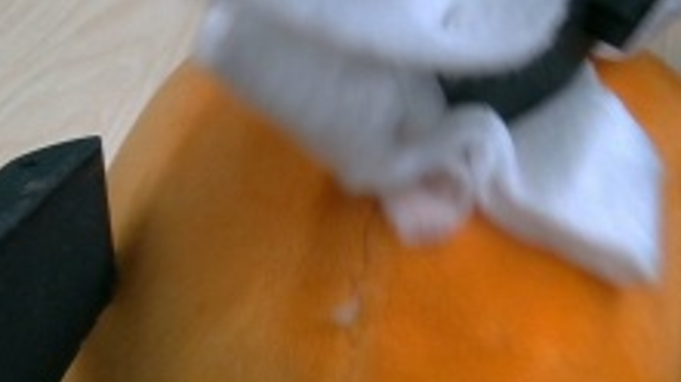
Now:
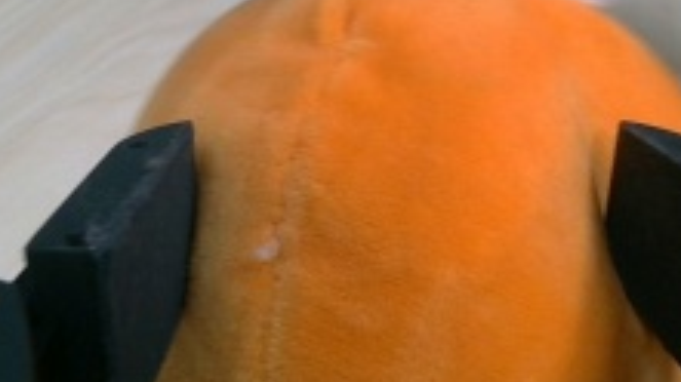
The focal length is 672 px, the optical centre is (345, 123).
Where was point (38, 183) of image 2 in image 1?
out of view
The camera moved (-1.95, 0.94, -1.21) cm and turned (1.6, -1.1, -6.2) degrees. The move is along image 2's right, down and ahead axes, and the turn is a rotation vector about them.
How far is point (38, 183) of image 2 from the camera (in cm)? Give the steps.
Match in image 1: out of view, so can't triangulate
Depth by eye ≈ 19.2 cm
